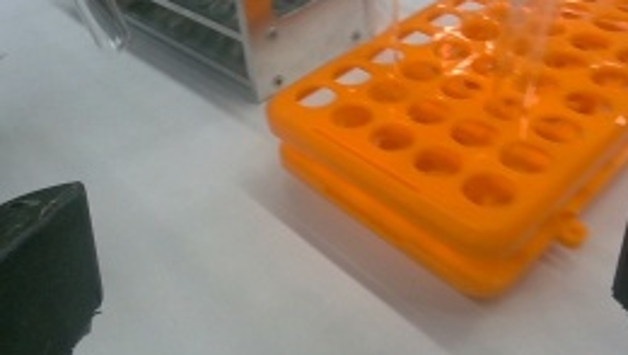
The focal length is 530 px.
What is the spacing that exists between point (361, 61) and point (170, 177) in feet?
0.378

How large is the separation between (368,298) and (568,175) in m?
0.088

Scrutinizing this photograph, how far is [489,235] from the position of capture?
0.170 meters

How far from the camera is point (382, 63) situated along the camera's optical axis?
9.76 inches

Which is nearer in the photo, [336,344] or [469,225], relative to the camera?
[469,225]

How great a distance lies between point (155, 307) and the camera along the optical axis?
0.711ft

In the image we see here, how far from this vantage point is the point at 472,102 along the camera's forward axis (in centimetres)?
21.9

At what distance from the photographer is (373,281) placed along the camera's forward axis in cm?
21.7

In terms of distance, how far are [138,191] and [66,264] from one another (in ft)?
0.663

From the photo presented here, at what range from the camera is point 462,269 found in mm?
189

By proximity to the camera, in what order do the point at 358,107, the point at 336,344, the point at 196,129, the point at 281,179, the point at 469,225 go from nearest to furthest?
1. the point at 469,225
2. the point at 336,344
3. the point at 358,107
4. the point at 281,179
5. the point at 196,129

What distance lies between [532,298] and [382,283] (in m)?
0.059

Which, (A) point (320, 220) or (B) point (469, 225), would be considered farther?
(A) point (320, 220)

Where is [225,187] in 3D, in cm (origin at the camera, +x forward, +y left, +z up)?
(26.8, 4.5, -0.5)

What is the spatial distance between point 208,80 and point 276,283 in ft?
0.569

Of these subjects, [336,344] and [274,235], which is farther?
[274,235]

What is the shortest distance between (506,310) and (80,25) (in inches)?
15.07

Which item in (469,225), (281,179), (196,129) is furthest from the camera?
(196,129)

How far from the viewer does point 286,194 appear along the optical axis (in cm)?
26.0

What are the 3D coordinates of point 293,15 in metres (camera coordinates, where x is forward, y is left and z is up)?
(0.307, 0.012, 0.093)

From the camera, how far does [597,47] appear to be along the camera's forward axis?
248 millimetres

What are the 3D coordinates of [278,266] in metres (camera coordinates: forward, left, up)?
(0.227, 0.015, -0.039)

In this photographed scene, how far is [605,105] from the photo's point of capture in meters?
0.211
